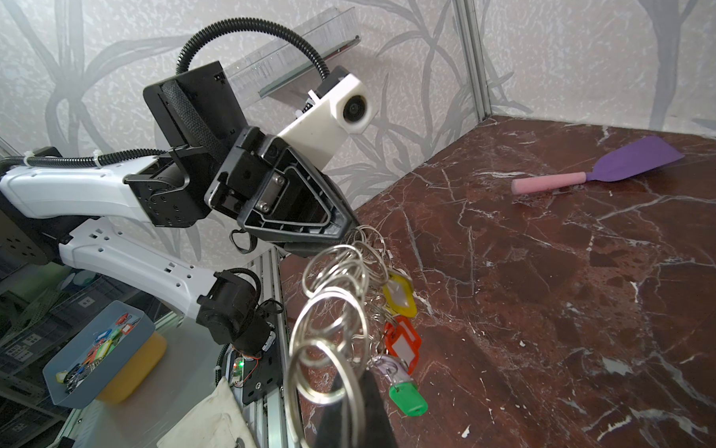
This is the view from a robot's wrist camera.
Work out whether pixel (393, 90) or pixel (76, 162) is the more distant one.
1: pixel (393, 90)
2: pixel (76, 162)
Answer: 1: pixel (393, 90)
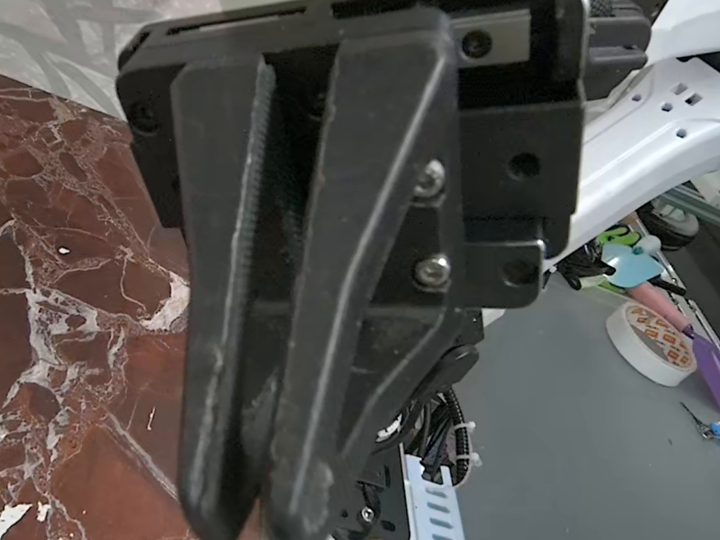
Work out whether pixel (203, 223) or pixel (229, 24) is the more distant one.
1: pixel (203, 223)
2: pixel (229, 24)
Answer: 2: pixel (229, 24)
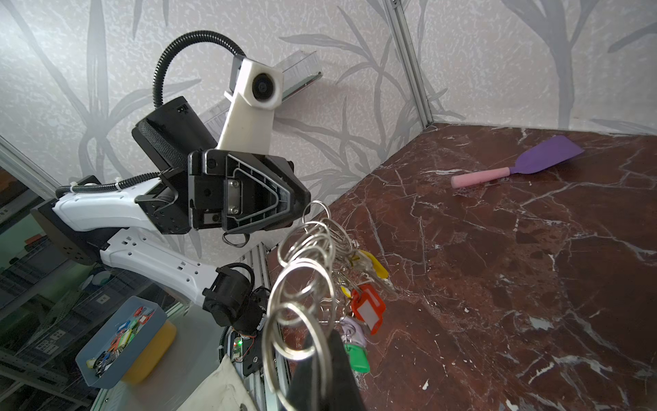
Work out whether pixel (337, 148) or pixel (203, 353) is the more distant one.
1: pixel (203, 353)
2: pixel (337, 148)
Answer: 2: pixel (337, 148)
